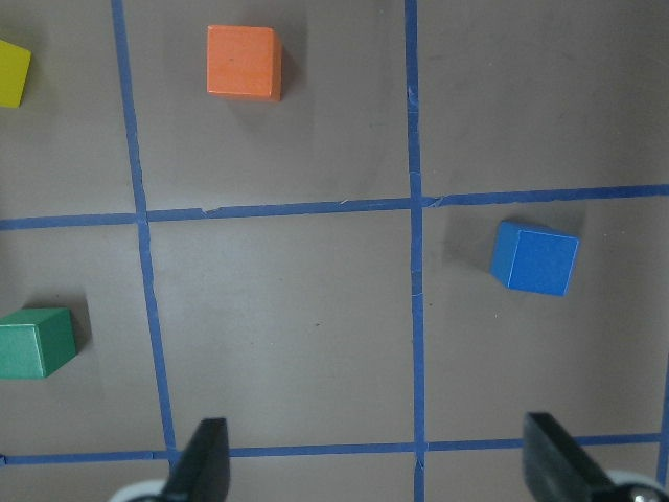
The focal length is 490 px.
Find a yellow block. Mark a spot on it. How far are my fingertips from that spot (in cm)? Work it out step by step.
Where the fingertips would meet: pixel (372, 426), depth ≈ 16.0 cm
Yellow block: pixel (15, 58), depth ≈ 39.2 cm
Forward = object depth − fingertip depth = 39.2 − 16.0 = 23.2 cm
Right of the fingertips ≈ -27.3 cm
Down from the fingertips ≈ -21.5 cm
Straight-line distance = √(forward² + right² + down²) = √(23.2² + (-27.3)² + (-21.5)²) = 41.8 cm
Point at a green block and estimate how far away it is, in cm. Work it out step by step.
Location: (36, 335)
Opposite edges: (38, 309), (38, 378)
Size in pixels = 378 − 309 = 69 px
Actual size ≈ 6.3 cm
Distance = focal length × actual size ÷ size in pixels = 490 × 6.3 ÷ 69 = 44.7 cm
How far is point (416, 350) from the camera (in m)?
0.456
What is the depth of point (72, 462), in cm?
48.8
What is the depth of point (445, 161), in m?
0.421
